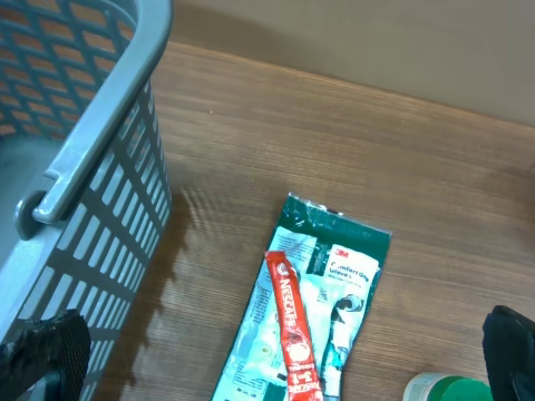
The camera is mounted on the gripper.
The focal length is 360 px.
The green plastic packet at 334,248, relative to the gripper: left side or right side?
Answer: right
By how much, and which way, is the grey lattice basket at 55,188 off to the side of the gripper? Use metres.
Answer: left: 0.10 metres
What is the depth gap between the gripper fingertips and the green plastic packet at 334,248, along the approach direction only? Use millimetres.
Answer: about 293 millimetres
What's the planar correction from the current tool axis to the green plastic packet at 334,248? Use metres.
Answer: right: 0.05 metres; down: 0.17 metres
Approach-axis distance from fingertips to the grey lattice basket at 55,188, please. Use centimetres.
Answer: about 7 centimetres
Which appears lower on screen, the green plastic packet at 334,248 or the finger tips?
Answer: the finger tips
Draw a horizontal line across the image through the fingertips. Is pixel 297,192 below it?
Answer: no
